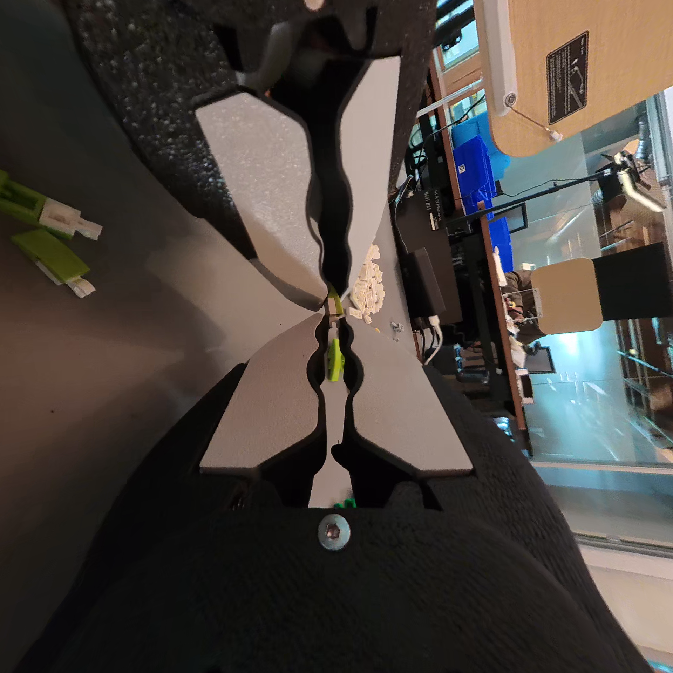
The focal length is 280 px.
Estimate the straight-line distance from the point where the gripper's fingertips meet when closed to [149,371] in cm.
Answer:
8.3

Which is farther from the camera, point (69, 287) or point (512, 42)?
point (512, 42)

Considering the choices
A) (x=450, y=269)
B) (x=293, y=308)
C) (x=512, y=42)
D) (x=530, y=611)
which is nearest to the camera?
(x=530, y=611)

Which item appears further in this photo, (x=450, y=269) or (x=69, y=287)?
(x=450, y=269)

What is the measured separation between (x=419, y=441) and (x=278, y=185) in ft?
0.263

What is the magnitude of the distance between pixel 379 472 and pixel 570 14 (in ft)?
1.549

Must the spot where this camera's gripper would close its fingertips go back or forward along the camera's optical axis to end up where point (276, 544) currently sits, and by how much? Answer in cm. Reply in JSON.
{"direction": "back", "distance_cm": 9.6}

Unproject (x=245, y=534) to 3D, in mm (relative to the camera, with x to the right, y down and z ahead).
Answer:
(-16, 35, 50)

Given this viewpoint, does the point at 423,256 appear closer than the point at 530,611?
No

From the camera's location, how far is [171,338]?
0.384 ft

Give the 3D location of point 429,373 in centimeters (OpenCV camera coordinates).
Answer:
(3.0, 1.2, 9.2)

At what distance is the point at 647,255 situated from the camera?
3.619ft

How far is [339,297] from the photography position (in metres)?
0.134

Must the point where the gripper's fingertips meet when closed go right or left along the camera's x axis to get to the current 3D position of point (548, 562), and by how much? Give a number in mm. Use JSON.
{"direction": "right", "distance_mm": 38}

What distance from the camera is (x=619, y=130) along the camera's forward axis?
290.5cm

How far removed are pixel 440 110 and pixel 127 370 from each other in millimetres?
1827

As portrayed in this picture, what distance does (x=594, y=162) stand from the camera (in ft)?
9.920

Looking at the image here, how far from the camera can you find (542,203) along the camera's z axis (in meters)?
3.075

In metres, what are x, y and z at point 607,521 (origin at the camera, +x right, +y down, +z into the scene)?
(3.281, 2.230, 3.412)

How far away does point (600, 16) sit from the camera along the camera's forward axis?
0.933 ft

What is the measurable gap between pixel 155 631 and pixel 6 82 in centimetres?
14.8

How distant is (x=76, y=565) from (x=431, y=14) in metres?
0.190

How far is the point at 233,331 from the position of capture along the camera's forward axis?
0.145m

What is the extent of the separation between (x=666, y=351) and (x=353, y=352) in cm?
441.9

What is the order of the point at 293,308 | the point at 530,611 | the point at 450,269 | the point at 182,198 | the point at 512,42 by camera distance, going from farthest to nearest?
the point at 450,269 → the point at 512,42 → the point at 293,308 → the point at 182,198 → the point at 530,611

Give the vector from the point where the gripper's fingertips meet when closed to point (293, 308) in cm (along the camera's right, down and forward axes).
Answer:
(-2.8, -1.1, 4.6)

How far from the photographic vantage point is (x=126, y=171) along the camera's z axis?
112 millimetres
